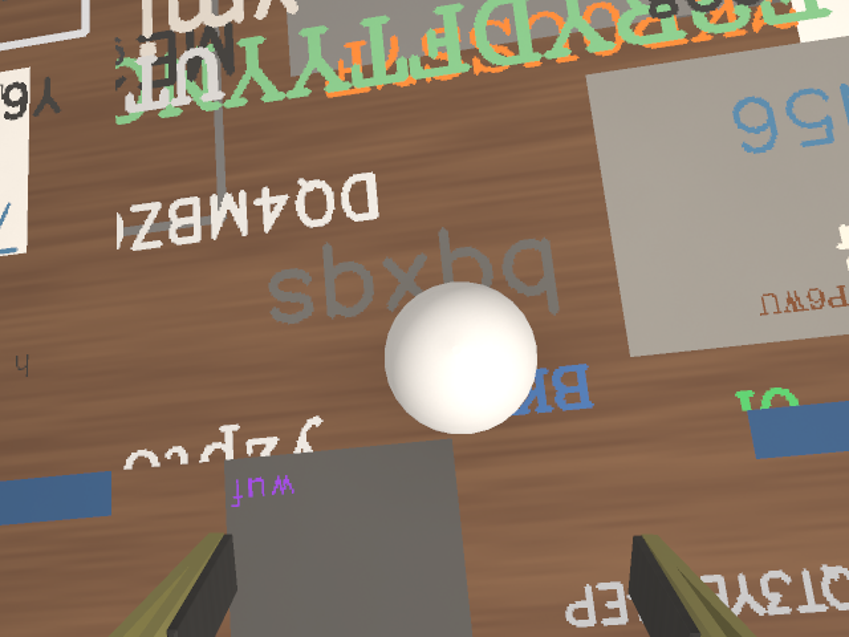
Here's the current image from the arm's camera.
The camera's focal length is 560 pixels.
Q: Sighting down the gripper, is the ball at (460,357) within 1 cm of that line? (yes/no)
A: No.
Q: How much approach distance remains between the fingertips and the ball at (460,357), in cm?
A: Roughly 3.9 cm.
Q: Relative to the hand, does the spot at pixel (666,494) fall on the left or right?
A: The spot at pixel (666,494)? right.
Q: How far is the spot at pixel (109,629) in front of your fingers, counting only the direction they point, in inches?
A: Something like 2.2 in.
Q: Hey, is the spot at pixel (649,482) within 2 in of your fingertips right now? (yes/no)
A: No.
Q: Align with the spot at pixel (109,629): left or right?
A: Should be left.
